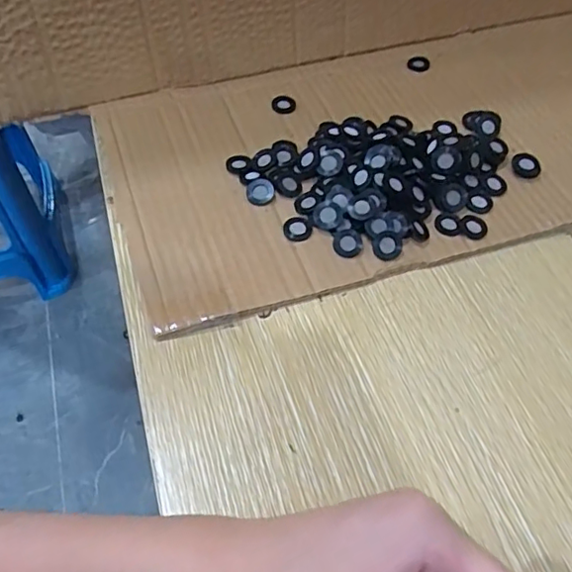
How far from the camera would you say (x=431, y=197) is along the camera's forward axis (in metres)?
0.390

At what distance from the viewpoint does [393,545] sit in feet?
0.656

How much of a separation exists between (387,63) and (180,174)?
21.8 cm

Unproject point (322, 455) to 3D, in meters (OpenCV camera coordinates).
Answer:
(0.018, 0.087, 0.293)

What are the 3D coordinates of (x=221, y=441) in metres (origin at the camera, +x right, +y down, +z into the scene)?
(-0.033, 0.080, 0.293)

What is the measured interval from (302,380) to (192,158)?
0.196 m

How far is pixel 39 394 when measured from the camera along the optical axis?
1.107 metres

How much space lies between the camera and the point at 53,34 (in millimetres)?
414

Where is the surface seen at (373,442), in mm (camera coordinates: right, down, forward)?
(46, 82, 299)

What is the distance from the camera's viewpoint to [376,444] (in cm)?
29.8

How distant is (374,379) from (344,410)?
2.6cm

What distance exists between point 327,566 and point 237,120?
1.149 feet

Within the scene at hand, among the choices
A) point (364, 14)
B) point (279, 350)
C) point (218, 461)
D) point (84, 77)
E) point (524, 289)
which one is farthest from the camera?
point (364, 14)

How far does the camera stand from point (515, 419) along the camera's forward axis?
311mm

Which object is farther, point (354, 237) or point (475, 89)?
point (475, 89)

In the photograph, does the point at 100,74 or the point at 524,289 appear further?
the point at 100,74

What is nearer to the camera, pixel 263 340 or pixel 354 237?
pixel 263 340

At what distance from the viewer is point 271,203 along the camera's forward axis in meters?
0.390

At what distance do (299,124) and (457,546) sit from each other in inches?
12.81

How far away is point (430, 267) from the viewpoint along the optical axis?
370 millimetres

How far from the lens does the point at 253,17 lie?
1.507ft

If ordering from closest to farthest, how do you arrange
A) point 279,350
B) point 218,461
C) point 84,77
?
point 218,461 → point 279,350 → point 84,77
